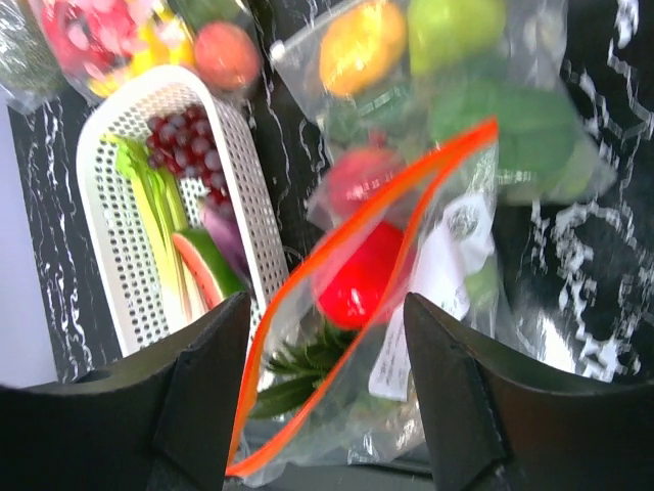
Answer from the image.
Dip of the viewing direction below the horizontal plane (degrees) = 60
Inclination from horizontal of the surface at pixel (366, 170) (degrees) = 24
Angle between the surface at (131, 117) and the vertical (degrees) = 20
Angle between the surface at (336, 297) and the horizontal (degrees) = 11
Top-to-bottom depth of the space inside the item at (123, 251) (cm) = 8.2
